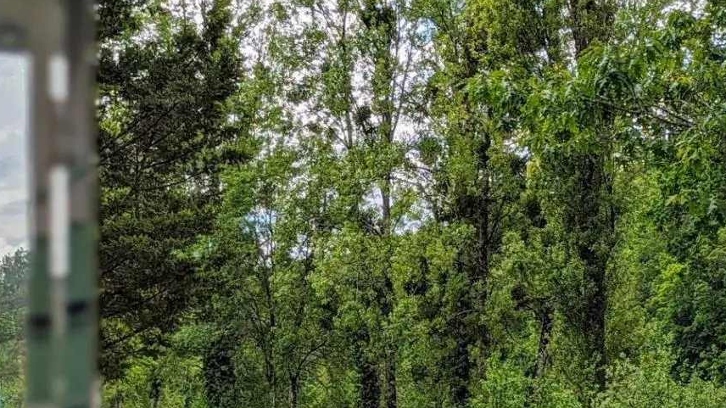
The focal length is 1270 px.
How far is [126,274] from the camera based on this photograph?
12528mm

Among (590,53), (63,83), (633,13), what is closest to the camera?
(63,83)

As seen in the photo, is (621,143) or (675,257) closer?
(621,143)

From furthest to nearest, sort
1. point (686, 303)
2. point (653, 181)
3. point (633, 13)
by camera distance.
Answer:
point (686, 303)
point (633, 13)
point (653, 181)

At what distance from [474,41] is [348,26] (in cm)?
402

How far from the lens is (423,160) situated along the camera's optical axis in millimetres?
20900

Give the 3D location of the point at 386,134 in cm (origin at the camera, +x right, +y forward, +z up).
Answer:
(39, 2155, 117)

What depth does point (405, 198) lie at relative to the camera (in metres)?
21.0

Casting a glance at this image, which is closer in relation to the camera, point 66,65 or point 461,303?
point 66,65

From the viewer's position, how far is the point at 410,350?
21.4 meters

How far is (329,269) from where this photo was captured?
21.3 meters

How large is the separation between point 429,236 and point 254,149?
3134 millimetres

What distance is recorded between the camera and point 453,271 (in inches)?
795

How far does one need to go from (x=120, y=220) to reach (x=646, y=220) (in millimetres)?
4972

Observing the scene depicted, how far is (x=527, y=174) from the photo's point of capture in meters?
17.7

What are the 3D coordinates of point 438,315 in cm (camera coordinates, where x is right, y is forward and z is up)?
(122, 2053, -182)

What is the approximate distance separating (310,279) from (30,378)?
2121cm

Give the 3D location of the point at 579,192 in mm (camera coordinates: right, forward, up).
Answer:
(2908, 17273, 152)

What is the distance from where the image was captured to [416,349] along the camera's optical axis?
69.7ft

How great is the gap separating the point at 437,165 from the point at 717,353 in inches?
212

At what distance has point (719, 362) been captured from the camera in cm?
1968

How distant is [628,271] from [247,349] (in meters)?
9.65

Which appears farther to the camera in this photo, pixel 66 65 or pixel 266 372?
pixel 266 372
